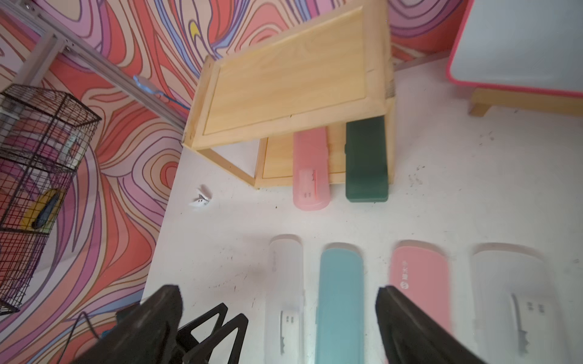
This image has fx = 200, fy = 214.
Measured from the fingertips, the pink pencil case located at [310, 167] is 35.2 cm away.
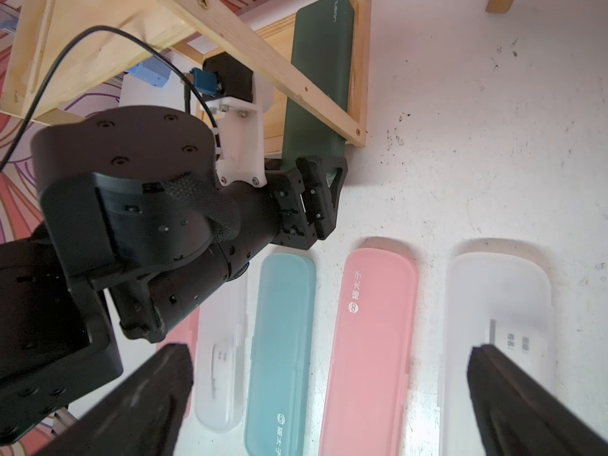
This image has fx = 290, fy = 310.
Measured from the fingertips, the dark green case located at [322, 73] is 28.5 cm away.
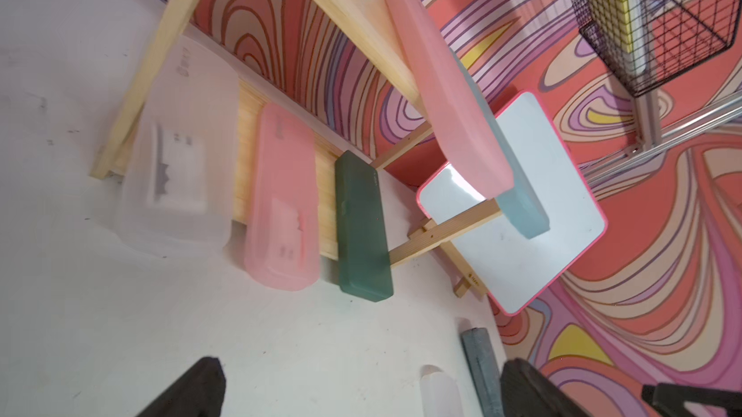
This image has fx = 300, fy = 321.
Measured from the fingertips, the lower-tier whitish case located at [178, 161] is 22.2 cm away.
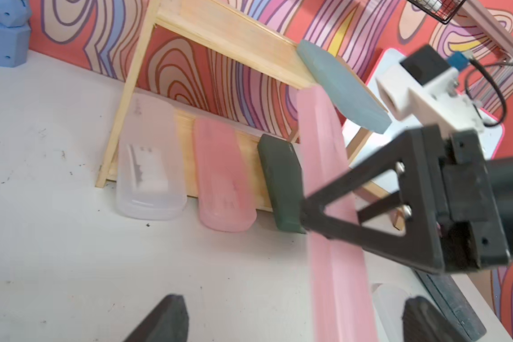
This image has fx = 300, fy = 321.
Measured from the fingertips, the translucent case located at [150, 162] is 33.9 cm away.
